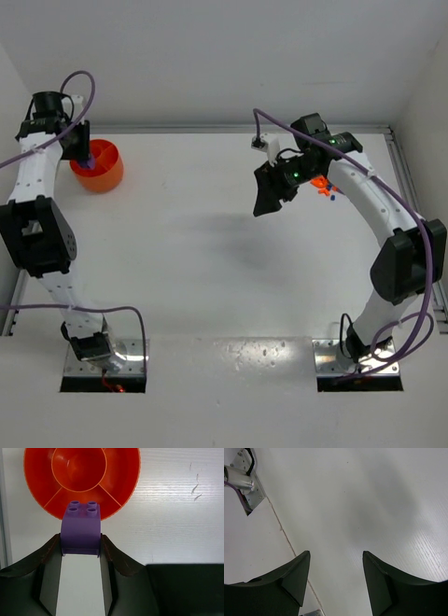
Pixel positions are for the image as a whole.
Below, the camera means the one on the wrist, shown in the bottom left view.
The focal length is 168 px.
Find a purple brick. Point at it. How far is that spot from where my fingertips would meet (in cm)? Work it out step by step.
Where the fingertips would meet: pixel (81, 537), depth: about 14.9 cm
Purple brick: pixel (80, 529), depth: about 14.0 cm
Forward = object depth - fingertip depth = 14.0 - 14.9 = -0.9 cm
Right of the fingertips: about 0.0 cm
Down from the fingertips: about -0.8 cm
Total distance = sqrt(forward^2 + right^2 + down^2) = sqrt((-0.9)^2 + 0.0^2 + (-0.8)^2) = 1.2 cm
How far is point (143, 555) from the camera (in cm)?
32.9
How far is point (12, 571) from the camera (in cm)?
6.7
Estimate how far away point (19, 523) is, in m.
0.329
